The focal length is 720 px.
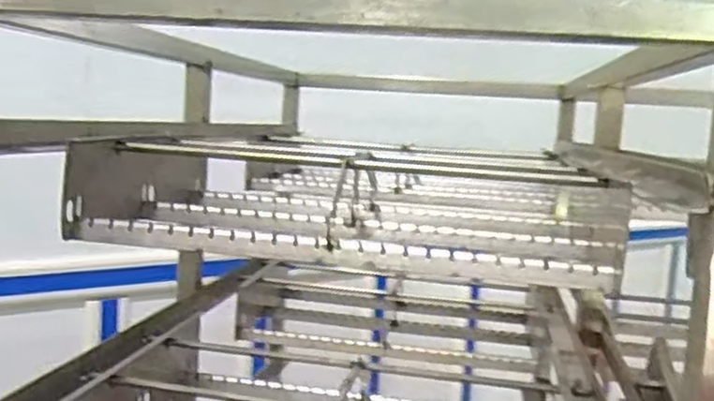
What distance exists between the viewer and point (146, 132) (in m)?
0.520

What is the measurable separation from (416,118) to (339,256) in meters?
1.615

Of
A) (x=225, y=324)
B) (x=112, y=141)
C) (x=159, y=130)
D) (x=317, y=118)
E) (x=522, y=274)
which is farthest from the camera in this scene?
(x=317, y=118)

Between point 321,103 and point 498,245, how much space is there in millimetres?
1414

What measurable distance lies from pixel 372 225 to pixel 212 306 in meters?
0.292

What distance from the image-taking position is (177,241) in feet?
1.341

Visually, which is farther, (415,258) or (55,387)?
(55,387)

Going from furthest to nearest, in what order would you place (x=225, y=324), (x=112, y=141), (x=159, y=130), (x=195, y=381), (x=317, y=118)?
(x=317, y=118) > (x=225, y=324) > (x=195, y=381) > (x=159, y=130) > (x=112, y=141)

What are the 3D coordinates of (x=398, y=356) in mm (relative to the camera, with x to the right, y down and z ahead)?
(41, 153, 705)

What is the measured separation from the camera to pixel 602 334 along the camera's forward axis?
23.80 inches

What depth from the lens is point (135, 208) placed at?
0.489m

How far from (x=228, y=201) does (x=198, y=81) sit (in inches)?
5.69

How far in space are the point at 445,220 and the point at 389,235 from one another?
90 mm

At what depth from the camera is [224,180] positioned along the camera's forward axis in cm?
68.6

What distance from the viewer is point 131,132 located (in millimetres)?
507

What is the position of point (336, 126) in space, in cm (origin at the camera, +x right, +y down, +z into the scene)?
(-5.3, -19.6, 189.2)

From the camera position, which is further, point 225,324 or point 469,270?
point 225,324

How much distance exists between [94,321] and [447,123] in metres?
1.043

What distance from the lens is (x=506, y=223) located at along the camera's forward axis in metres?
0.540

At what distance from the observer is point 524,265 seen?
1.237ft

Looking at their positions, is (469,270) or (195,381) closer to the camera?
(469,270)

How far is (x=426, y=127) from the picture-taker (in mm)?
1993

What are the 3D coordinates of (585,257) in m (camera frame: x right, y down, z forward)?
(0.142, 0.035, 0.448)
